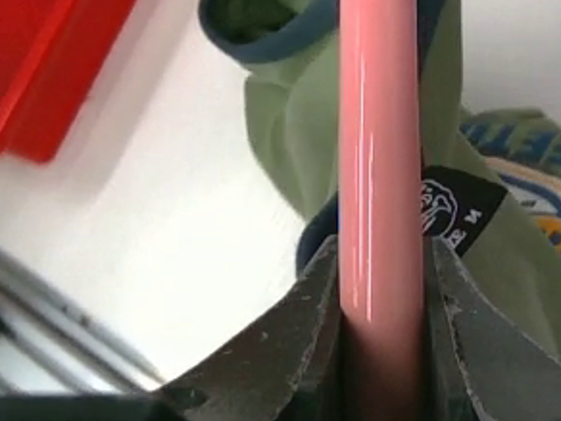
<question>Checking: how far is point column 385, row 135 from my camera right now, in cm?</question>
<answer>It's about 10.7 cm away.</answer>
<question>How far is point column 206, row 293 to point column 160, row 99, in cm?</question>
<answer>I'd say 15.6 cm.</answer>
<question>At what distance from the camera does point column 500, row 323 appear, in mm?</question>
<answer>I'd estimate 97 mm.</answer>
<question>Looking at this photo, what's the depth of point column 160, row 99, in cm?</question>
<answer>Roughly 59.1 cm from the viewpoint.</answer>
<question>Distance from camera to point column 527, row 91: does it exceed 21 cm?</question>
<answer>Yes</answer>
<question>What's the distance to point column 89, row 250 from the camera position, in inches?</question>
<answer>I'd say 22.9 in.</answer>
